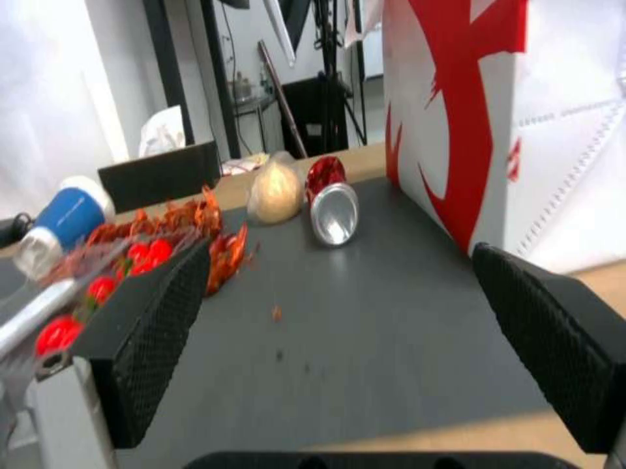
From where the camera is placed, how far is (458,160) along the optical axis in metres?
0.278

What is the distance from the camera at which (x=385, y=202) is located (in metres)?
0.440

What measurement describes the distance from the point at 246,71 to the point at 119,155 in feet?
6.796

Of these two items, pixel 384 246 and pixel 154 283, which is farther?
pixel 384 246

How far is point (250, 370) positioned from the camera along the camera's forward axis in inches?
9.15

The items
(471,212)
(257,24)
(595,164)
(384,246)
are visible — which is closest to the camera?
(595,164)

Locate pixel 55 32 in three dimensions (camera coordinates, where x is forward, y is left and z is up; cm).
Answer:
(70.7, 57.9, 33.8)

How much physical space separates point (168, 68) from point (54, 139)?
299mm

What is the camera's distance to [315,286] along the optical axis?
0.307m

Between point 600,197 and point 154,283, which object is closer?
point 154,283

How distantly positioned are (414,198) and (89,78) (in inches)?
30.17

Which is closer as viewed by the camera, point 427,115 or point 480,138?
point 480,138

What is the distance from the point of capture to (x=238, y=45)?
2.588 metres

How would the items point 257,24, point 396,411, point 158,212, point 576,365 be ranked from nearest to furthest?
point 576,365, point 396,411, point 158,212, point 257,24

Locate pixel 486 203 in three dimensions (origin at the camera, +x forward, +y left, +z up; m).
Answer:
(0.248, -0.136, 0.018)

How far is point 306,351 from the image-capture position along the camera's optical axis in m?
0.237

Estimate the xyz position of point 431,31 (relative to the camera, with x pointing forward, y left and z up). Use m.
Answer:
(0.285, -0.107, 0.138)

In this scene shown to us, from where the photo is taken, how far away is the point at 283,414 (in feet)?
0.645

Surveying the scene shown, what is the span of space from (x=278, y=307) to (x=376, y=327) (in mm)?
93

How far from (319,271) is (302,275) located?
0.017 metres

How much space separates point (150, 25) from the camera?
0.828 m

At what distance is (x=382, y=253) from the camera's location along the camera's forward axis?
0.331 m

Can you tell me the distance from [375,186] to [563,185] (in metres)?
0.293
